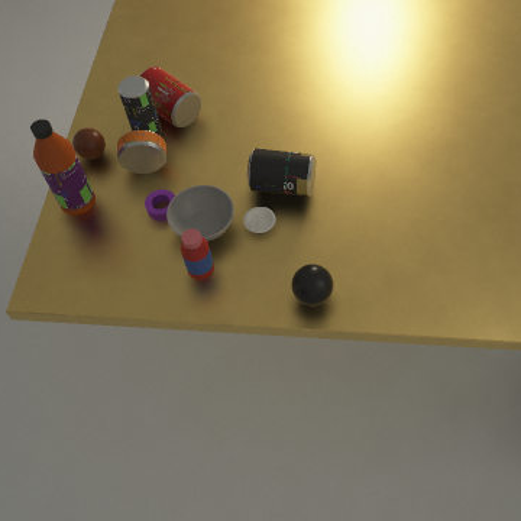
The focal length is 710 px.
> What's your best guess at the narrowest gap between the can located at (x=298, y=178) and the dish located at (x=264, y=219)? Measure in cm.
about 2.7 cm
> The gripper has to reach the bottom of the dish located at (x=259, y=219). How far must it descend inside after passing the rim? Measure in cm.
about 0.8 cm
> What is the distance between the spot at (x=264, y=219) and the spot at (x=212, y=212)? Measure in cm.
about 9.3 cm
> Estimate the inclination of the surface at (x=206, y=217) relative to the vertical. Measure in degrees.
about 88°
